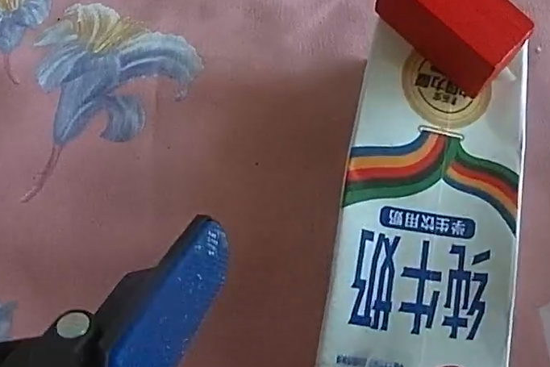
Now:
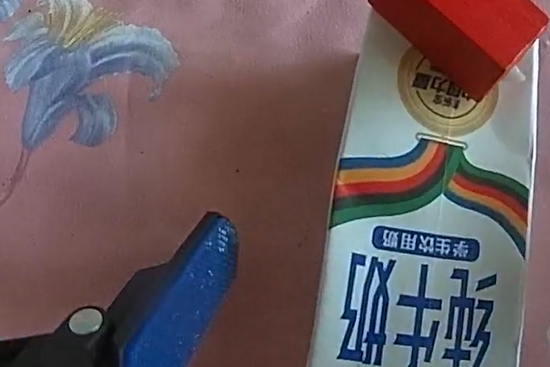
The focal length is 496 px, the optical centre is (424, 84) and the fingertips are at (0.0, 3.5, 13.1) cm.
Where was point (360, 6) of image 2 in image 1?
[368, 16]
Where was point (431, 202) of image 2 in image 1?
[432, 186]
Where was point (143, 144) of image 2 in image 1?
[170, 140]
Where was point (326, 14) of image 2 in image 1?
[336, 23]
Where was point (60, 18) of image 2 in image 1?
[88, 25]
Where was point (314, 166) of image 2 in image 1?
[326, 160]
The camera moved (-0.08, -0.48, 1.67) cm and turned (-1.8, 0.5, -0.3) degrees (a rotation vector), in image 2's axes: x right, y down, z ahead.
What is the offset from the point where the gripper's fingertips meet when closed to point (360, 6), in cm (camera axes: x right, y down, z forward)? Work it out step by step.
In image 1: (368, 16)
Lens distortion: small
Corrected for the turn = (368, 16) rotated by (1.8, -0.5, 0.3) degrees = (364, 0)
Shift in y = 0 - 6 = -6 px, too small to triangulate
Estimated depth ≈ 16.9 cm
Right of the camera = (x - centre x) × depth / focal length = (360 - 424) × 16.9 / 496 = -2.2 cm
Down from the camera = (y - centre y) × depth / focal length = (6 - 84) × 16.9 / 496 = -2.7 cm
Offset = (right, down, depth) - fingertips = (-2.2, -2.7, 16.9) - (0.0, 3.5, 13.1) = (-2.2, -6.2, 3.8) cm
Between the fingers? no
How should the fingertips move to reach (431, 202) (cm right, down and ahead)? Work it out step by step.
In image 1: (432, 186)
Lens distortion: small
Corrected for the turn = (432, 186) rotated by (1.8, -0.5, 0.3) degrees = (427, 170)
Shift in y = 170 - 202 = -32 px
Pixels from centre = 170 - 84 = 86 px
Depth = (focal length × move down - pixels from centre × move ahead) / shift = (496 × (-0.48) - 86 × 1.67) / (-32) = (-238.08 - 143.62) / (-32) = -381.7 / (-32) = 11.9 cm
Right of the camera = (x - centre x) × depth / focal length = (431 - 424) × 11.9 / 496 = 0.2 cm
Down from the camera = (y - centre y) × depth / focal length = (202 - 84) × 11.9 / 496 = 2.8 cm
Offset = (right, down, depth) - fingertips = (0.2, 2.8, 11.9) - (0.0, 3.5, 13.1) = (0.2, -0.7, -1.2) cm
Between the fingers? yes
